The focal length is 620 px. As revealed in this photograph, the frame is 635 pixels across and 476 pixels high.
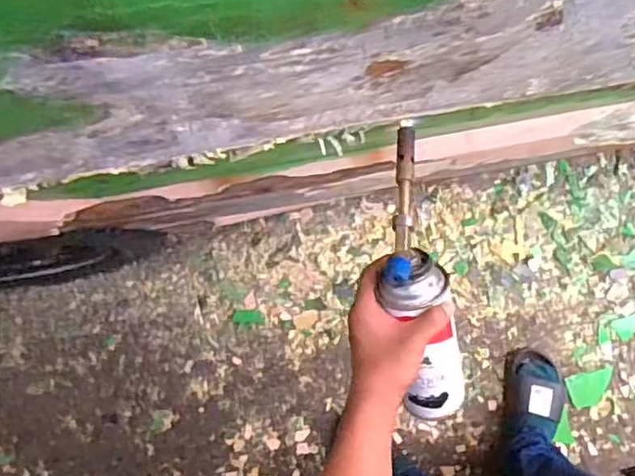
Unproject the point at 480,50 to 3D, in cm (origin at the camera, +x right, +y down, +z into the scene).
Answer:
(10.9, -12.2, 40.7)

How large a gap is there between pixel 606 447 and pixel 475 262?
45.2 cm

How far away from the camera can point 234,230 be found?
49.68 inches

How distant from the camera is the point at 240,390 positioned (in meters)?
1.245

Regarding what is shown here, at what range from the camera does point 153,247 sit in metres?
1.265

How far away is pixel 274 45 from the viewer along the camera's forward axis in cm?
35.6

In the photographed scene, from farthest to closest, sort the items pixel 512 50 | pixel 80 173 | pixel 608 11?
1. pixel 80 173
2. pixel 512 50
3. pixel 608 11

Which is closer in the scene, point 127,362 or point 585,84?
point 585,84

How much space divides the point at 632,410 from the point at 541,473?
1.028ft

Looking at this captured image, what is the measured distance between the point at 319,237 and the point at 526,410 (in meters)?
0.521

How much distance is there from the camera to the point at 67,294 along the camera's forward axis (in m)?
1.283

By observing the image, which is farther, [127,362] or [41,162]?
[127,362]

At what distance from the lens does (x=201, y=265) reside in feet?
4.183

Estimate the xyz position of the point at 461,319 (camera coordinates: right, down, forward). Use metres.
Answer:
(0.289, 0.162, 1.194)

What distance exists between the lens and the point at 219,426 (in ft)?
4.066

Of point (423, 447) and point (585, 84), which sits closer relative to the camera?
point (585, 84)

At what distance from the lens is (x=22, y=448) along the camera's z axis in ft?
4.248

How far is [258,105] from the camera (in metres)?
0.440

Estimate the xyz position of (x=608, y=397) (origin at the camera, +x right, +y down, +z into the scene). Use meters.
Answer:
(0.581, 0.318, 1.142)

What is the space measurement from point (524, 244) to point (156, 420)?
80.0cm

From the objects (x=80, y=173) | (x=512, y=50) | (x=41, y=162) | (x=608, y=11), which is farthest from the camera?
(x=80, y=173)

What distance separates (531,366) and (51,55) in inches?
39.96

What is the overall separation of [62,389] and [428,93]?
107.4 centimetres
